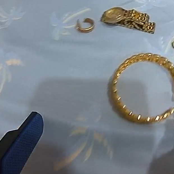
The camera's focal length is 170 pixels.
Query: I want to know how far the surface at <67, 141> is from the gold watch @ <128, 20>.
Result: Approx. 12.1 cm.
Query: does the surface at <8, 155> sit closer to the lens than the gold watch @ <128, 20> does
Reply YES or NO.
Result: YES.
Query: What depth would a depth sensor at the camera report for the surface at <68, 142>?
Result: Approx. 12.2 cm.
